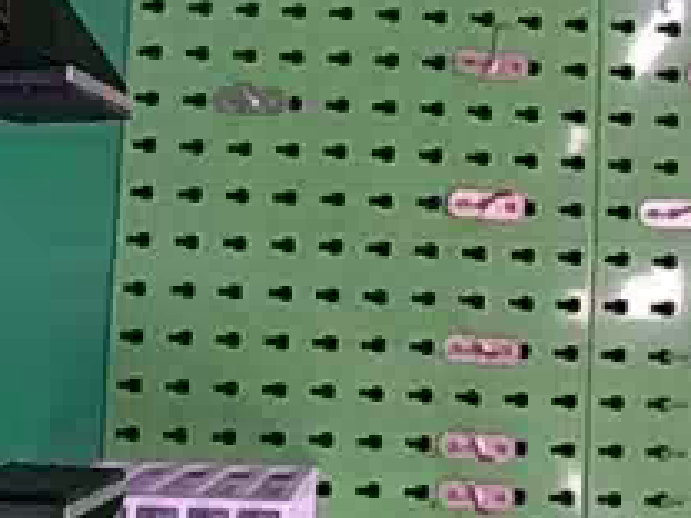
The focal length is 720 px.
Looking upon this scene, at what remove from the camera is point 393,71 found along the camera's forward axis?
2.507 feet

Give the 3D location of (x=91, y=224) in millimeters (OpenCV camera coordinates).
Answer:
(-241, -33, 726)

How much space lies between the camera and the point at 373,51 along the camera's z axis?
769 millimetres

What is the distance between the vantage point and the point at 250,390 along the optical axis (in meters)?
0.749

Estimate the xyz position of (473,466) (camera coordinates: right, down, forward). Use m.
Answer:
(0.132, 0.214, 0.720)

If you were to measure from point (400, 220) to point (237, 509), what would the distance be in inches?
12.82

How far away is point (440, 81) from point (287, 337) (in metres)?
0.316

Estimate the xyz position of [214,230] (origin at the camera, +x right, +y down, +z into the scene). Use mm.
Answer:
(-133, -28, 768)

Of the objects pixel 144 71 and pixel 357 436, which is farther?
pixel 144 71

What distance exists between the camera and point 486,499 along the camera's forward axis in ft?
2.344

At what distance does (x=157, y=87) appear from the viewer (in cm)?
78.8

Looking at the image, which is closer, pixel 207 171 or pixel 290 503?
pixel 290 503

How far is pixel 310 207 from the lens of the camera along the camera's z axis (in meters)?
0.760

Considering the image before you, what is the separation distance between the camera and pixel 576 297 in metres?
0.723

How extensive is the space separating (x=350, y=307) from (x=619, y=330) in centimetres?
28.1

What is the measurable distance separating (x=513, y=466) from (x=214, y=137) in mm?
462

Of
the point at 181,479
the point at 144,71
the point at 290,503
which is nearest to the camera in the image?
the point at 290,503

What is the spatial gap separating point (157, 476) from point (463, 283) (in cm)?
35.0

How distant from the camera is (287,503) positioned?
59.3cm

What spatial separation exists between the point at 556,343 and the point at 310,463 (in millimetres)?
282

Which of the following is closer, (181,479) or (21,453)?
(21,453)

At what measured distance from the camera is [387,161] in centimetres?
77.8

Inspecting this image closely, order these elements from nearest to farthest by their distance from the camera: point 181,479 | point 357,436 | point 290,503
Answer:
point 290,503 < point 181,479 < point 357,436
